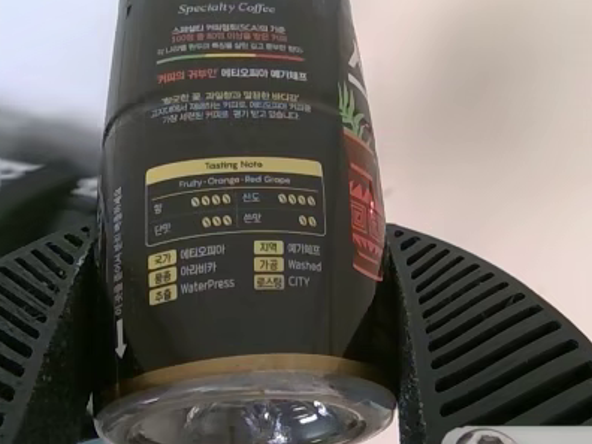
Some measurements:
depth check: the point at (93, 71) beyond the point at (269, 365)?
Yes
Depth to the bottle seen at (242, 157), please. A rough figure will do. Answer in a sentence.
The depth of the bottle seen at (242, 157) is 10 cm.
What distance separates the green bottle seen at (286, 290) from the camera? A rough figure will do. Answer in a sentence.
I can't see the green bottle here.
